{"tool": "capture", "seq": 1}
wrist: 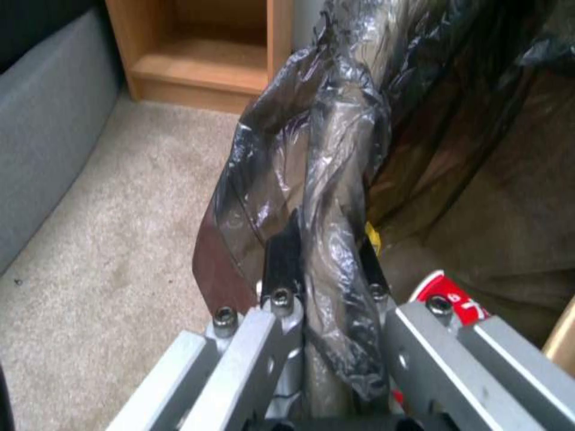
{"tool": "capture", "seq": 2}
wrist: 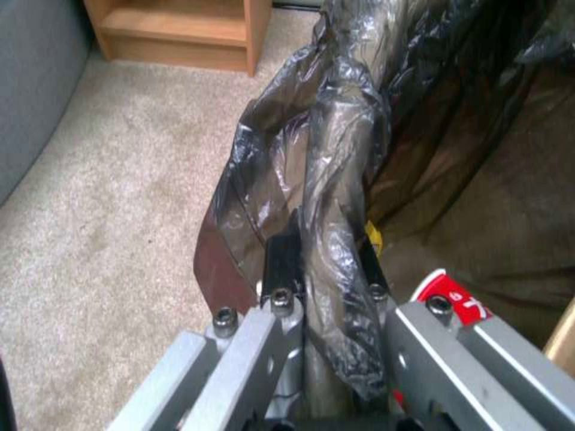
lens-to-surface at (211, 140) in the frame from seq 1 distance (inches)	27.7
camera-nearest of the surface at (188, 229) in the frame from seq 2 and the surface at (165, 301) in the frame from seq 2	surface at (165, 301) in the frame from seq 2
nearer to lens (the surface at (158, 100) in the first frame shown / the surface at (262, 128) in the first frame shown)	surface at (262, 128) in the first frame shown
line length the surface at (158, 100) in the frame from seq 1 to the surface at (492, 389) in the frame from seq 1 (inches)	33.4
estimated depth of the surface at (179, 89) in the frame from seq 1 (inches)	29.9
